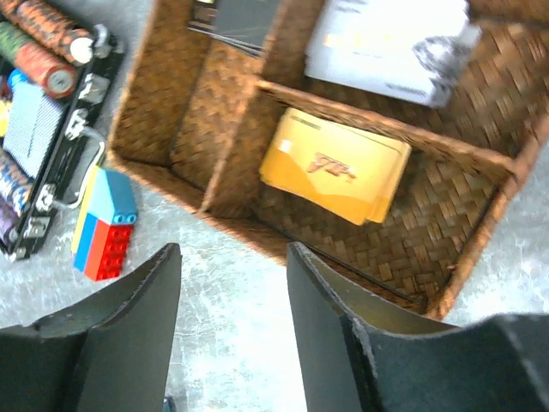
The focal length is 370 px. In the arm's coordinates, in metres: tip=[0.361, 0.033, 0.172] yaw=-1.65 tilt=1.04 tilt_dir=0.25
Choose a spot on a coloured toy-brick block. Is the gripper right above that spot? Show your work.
Coloured toy-brick block: pixel (111, 206)
Going straight down, the gripper lands at: (333, 242)
Gap right in the image ≈ -0.214 m
Gap up in the image ≈ 0.034 m
Image right, in the arm's axes = (cos(yaw), sin(yaw)) = (cos(-1.65), sin(-1.65)) = (-0.079, -0.997)
Image up, in the arm's axes = (-sin(yaw), cos(yaw)) = (0.997, -0.079)
Move = gap right × image right + gap up × image up = -0.214 × (-0.079, -0.997) + 0.034 × (0.997, -0.079) = (0.051, 0.211) m
Target = tip + move = (0.361, 0.033) + (0.051, 0.211) = (0.412, 0.244) m
Length of the move = √(0.051² + 0.211²) = 0.217 m
Lined up (within 0.02 m)? 0.217 ≥ 0.02, so no
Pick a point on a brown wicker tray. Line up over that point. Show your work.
Brown wicker tray: pixel (207, 98)
Going straight down, the gripper lands at: (333, 242)
Gap right in the image ≈ -0.114 m
Gap up in the image ≈ 0.132 m
Image right, in the arm's axes = (cos(yaw), sin(yaw)) = (cos(-1.65), sin(-1.65)) = (-0.079, -0.997)
Image up, in the arm's axes = (-sin(yaw), cos(yaw)) = (0.997, -0.079)
Move = gap right × image right + gap up × image up = -0.114 × (-0.079, -0.997) + 0.132 × (0.997, -0.079) = (0.141, 0.103) m
Target = tip + move = (0.361, 0.033) + (0.141, 0.103) = (0.502, 0.136) m
Length of the move = √(0.141² + 0.103²) = 0.175 m
Lined up already (within 0.02 m)? 0.175 ≥ 0.02, so no
